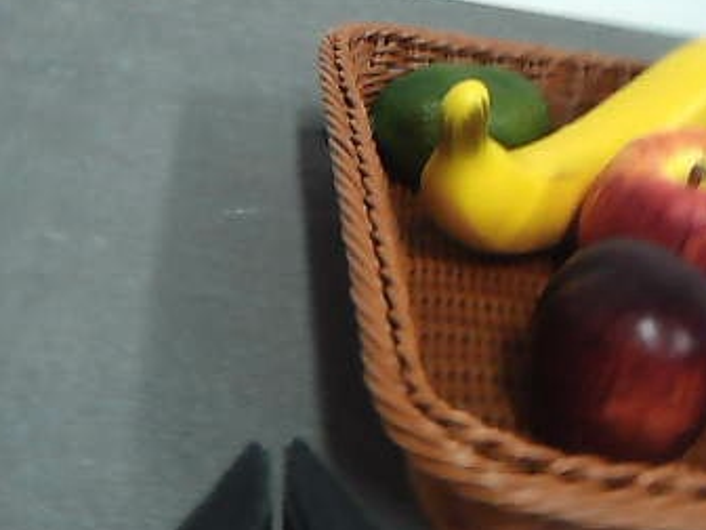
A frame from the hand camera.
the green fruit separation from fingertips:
301 millimeters
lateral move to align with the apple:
138 millimeters to the right
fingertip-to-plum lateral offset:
99 millimeters to the right
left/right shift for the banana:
120 millimeters to the right
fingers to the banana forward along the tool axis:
270 millimeters
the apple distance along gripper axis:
203 millimeters
